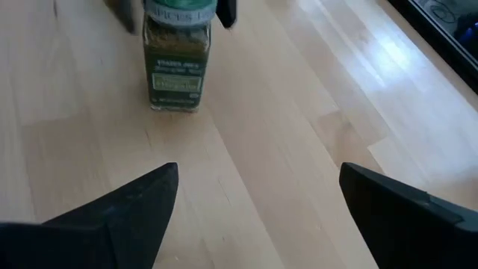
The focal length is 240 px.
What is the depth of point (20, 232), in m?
0.039
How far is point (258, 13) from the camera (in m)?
0.309
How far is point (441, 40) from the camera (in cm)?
36.6
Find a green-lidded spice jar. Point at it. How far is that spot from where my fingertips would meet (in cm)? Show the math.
Where the fingertips would meet: at (259, 176), depth ~ 10.9 cm
Green-lidded spice jar: at (176, 45), depth ~ 14.9 cm
Ahead = object depth - fingertip depth = 14.9 - 10.9 = 4.0 cm
Right of the fingertips ~ -4.7 cm
Down from the fingertips ~ -7.4 cm
Distance = sqrt(ahead**2 + right**2 + down**2) = sqrt(4.0**2 + (-4.7)**2 + (-7.4)**2) = 9.6 cm
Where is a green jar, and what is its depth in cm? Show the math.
Position in the image: (178, 13)
Edge pixels: (147, 13), (214, 13)
Size in the image = 214 - 147 = 67 px
Physical size ~ 3.8 cm
Distance from the camera = focal length * physical size / size in the image = 240 * 3.8 / 67 = 13.6 cm
